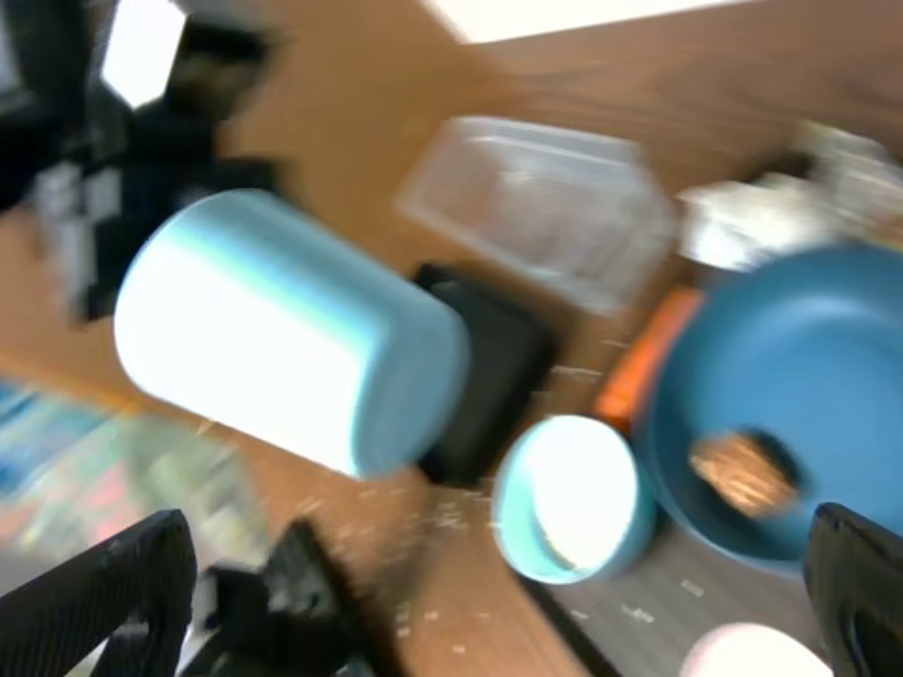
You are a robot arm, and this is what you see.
The dark-blue plate seen at (841, 354): left or right of the hand?
1. right
2. left
=> 1. right
What forward advance puts the fingertips level with the light-blue cup seen at (570, 452)?
1. 14.5 cm
2. 31.5 cm
3. 6.7 cm
=> 2. 31.5 cm
How far should the end effector advance along its axis to be level with the dark-blue plate seen at (841, 354)?
1. 8.5 cm
2. 12.6 cm
3. 27.8 cm
4. 18.7 cm
=> 3. 27.8 cm
